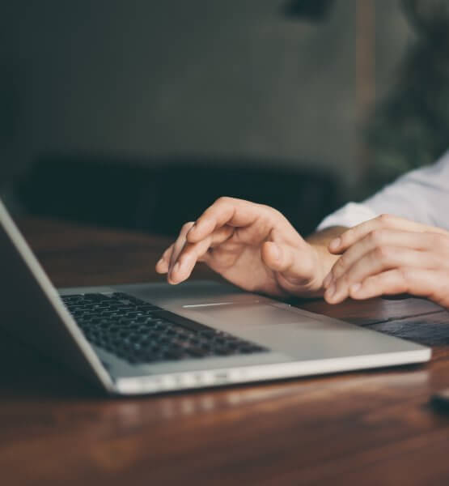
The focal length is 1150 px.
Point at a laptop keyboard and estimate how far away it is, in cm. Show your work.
Location: (149, 330)
Endpoints: (65, 304), (265, 349)
Size in the image = √((265 - 65)² + (349 - 304)²) = 205 px
Real size ≈ 17.0 cm
Distance from the camera = focal length × real size / size in the image = 1150 × 17.0 / 205 = 95.4 cm
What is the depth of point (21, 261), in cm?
82.8
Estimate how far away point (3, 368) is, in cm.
92.3
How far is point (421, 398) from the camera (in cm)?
87.0
